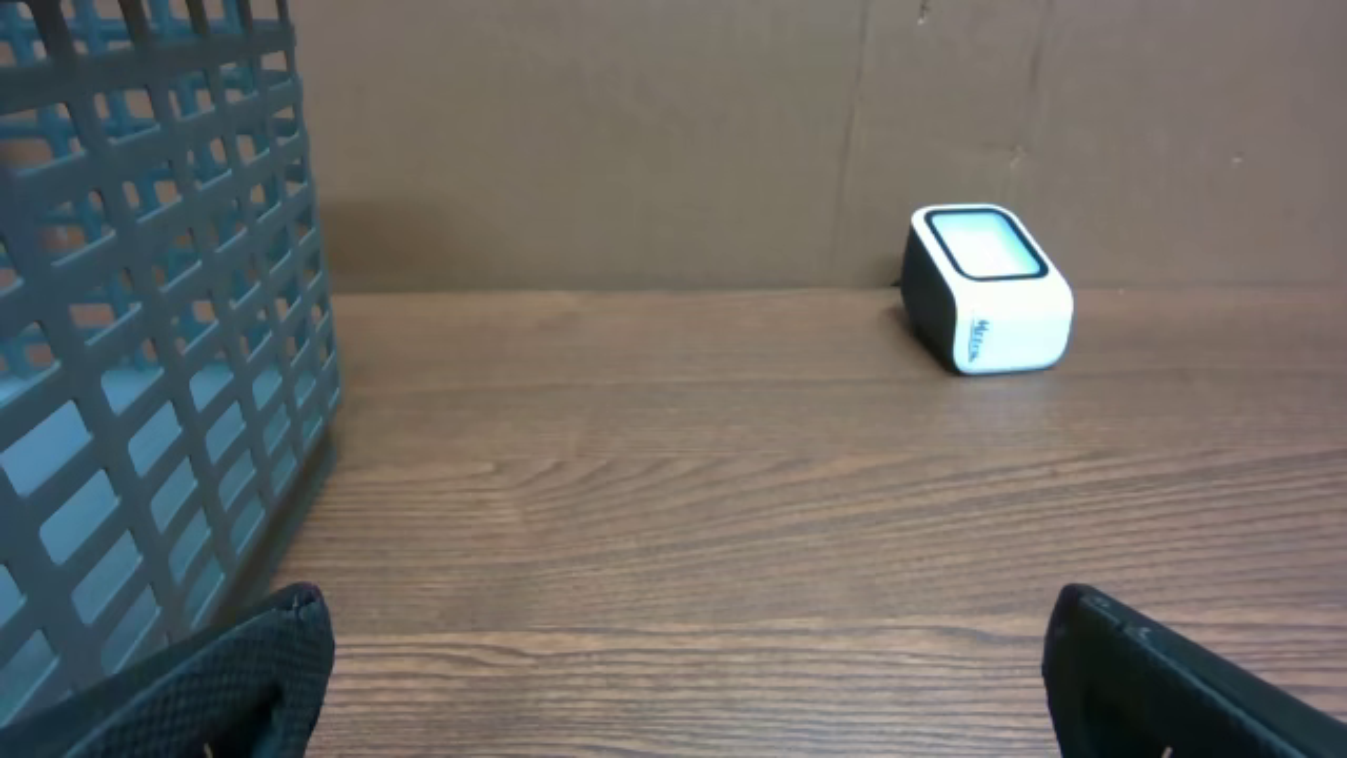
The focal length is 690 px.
### narrower than 200 millimeters, the white barcode scanner located at x=990, y=304?
Yep

